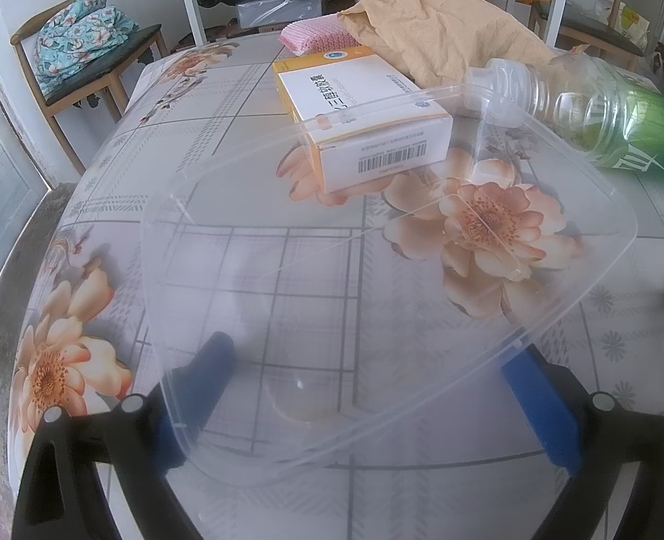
- Answer this for the image: pixel [305, 193] closer to the camera than pixel [205, 290]? (Y/N)
- N
- Depth reading at the crumpled tan paper at [445, 28]?
- about 0.14 m
- Give me the range from the camera to pixel [623, 207].
- about 0.14 m
- Quick one: the white-and-orange cardboard box at [366, 118] nearer the lens than pixel [313, 385]? (Y/N)
- N
- what depth is pixel [238, 86] at
- about 0.24 m
- In this picture, how far from the camera is pixel [471, 427]?
- about 0.10 m
- Guess how far pixel [639, 140] is from the lens.
- about 0.11 m
